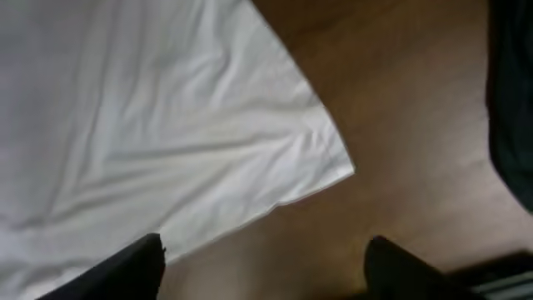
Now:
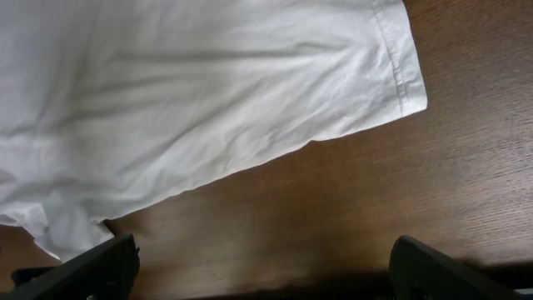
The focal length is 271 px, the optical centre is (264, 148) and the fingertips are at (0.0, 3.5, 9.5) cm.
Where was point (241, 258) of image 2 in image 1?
[243, 297]
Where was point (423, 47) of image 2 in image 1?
[343, 130]
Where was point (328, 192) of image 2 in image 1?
[298, 239]
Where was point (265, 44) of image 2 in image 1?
[229, 137]
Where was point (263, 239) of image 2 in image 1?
[256, 283]
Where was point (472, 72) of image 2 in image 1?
[383, 144]
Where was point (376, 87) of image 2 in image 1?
[316, 160]
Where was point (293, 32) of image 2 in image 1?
[249, 127]
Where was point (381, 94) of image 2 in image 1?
[320, 165]
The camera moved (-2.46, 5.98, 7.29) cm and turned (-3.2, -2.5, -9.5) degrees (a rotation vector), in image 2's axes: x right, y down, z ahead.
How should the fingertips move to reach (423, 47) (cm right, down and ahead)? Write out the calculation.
Match in image 1: (343, 130)
Lens distortion: small
Without the rotation = (343, 130) rotated by (3.2, 2.5, 9.5) degrees = (359, 129)
Shift in y = 129 - 47 = 82 px
Pixels from centre = 129 - 148 = -19 px
Depth = (focal length * move down - pixels from centre * move ahead) / shift = (271 * 5.98 - (-19) * 7.29) / 82 = (1620.58 - (-138.51)) / 82 = 1759.09 / 82 = 21.5 cm
Right of the camera ≈ 12.8 cm
Down from the camera ≈ -8.2 cm
Offset = (right, down, depth) - fingertips = (12.8, -8.2, 21.5) - (0.0, 3.5, 9.5) = (12.8, -11.7, 12.0) cm
Between the fingers? no
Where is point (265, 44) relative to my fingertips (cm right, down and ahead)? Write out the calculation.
Match in image 1: (229, 137)
Lens distortion: small
Without the rotation = (229, 137) rotated by (3.2, 2.5, 9.5) degrees = (244, 117)
Shift in y = 117 - 44 = 73 px
Pixels from centre = 117 - 148 = -31 px
Depth = (focal length * move down - pixels from centre * move ahead) / shift = (271 * 5.98 - (-31) * 7.29) / 73 = (1620.58 - (-225.99)) / 73 = 1846.57 / 73 = 25.3 cm
Right of the camera = (x - centre x) * depth / focal length = (265 - 264) * 25.3 / 271 = 0.1 cm
Down from the camera = (y - centre y) * depth / focal length = (44 - 148) * 25.3 / 271 = -9.7 cm
Offset = (right, down, depth) - fingertips = (0.1, -9.7, 25.3) - (0.0, 3.5, 9.5) = (0.1, -13.2, 15.8) cm
Between the fingers? no
